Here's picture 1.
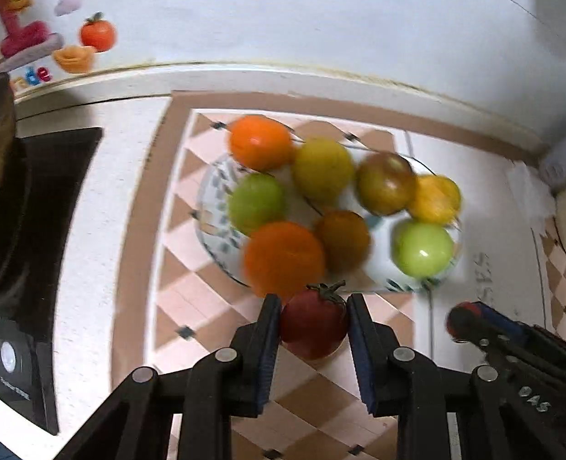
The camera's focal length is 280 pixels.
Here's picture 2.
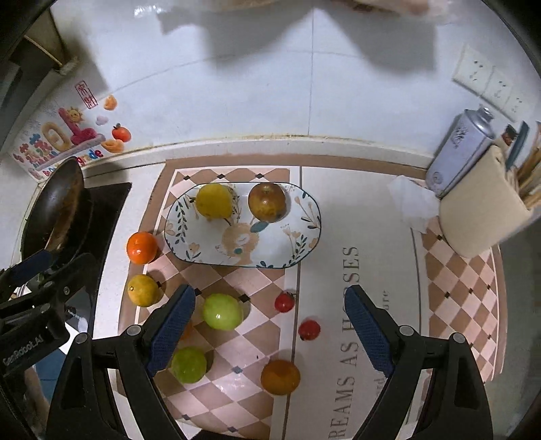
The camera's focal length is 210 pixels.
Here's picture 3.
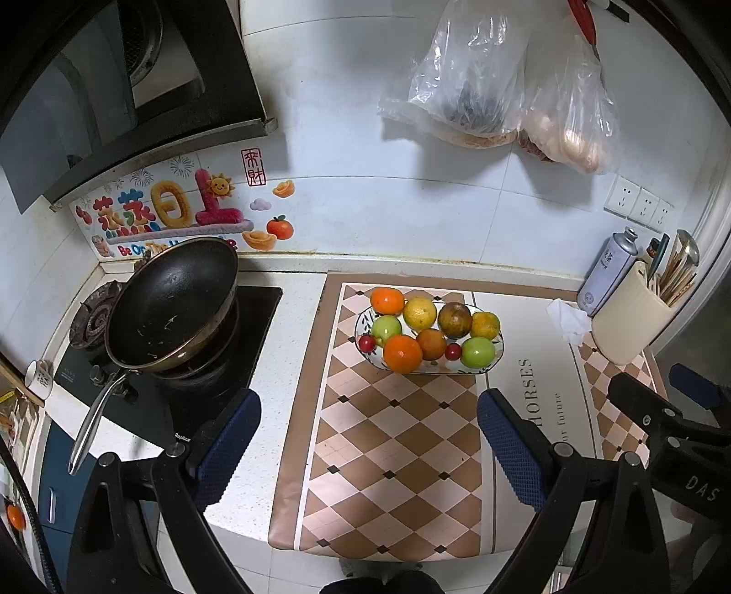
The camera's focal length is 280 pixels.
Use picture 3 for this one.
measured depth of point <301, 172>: 18 in.
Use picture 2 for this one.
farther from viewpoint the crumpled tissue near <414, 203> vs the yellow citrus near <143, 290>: The crumpled tissue.
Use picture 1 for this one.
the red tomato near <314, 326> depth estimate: 4 in.
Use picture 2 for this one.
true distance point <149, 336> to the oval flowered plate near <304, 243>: 11 in.
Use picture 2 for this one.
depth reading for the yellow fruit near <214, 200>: 13 in.
